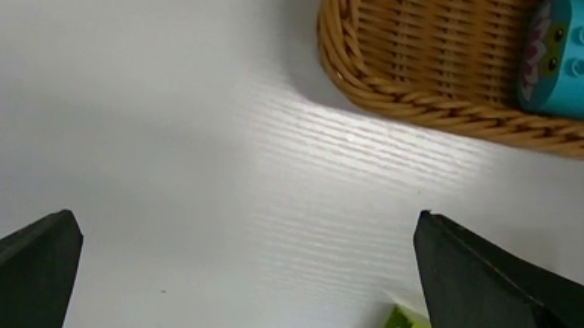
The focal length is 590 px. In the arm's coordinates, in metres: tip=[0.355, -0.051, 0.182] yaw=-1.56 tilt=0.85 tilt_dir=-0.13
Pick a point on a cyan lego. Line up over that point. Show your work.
Cyan lego: pixel (577, 34)
Where the gripper would land: (210, 176)
Gap right in the image ≈ 0.179 m
Gap up in the image ≈ 0.070 m
Image right, in the arm's axes = (cos(yaw), sin(yaw)) = (cos(-1.56), sin(-1.56)) = (0.011, -1.000)
Image up, in the arm's axes = (-sin(yaw), cos(yaw)) = (1.000, 0.011)
Move = gap right × image right + gap up × image up = 0.179 × (0.011, -1.000) + 0.070 × (1.000, 0.011) = (0.072, -0.178) m
Target = tip + move = (0.355, -0.051) + (0.072, -0.178) = (0.427, -0.229) m
Length of the move = √(0.072² + (-0.178)²) = 0.192 m
Already lined up (within 0.02 m)? 0.192 ≥ 0.02, so no
